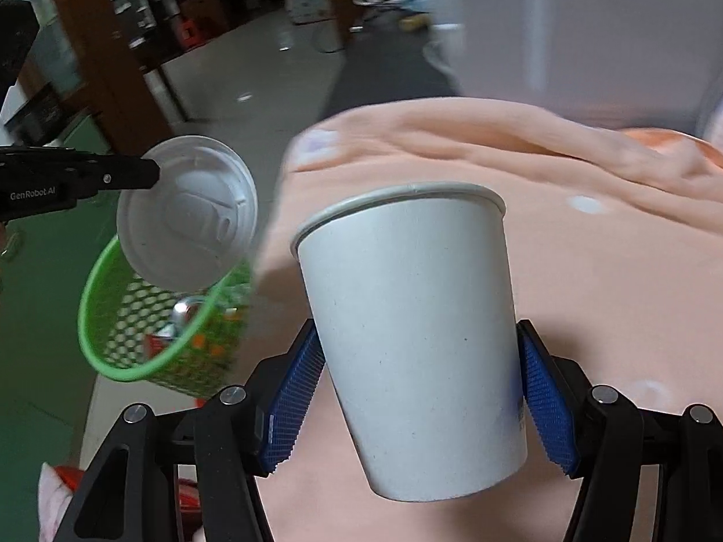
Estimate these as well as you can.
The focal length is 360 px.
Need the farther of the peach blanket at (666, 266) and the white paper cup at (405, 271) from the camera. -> peach blanket
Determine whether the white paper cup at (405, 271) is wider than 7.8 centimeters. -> Nope
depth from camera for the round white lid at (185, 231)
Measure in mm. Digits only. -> 183
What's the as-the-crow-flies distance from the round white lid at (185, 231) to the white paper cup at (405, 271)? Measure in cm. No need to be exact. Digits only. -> 17
